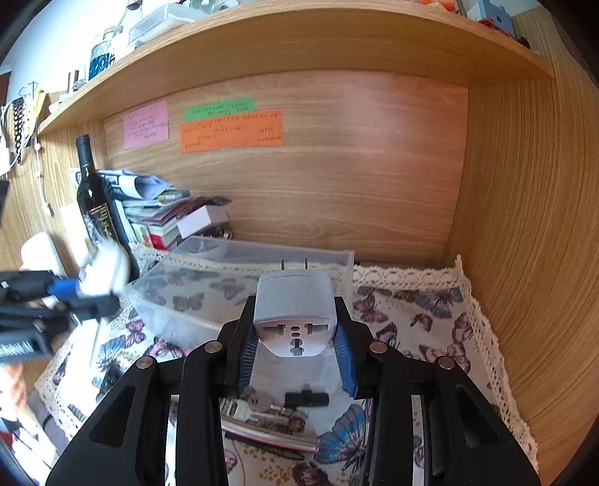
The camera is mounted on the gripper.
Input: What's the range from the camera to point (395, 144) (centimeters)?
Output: 32.0 cm
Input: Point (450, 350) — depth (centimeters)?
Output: 22.2 cm
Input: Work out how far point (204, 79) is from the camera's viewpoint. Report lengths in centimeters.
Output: 28.0 cm
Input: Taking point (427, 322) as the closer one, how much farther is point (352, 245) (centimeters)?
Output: 15.5 cm
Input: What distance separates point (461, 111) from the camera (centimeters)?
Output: 25.5 cm
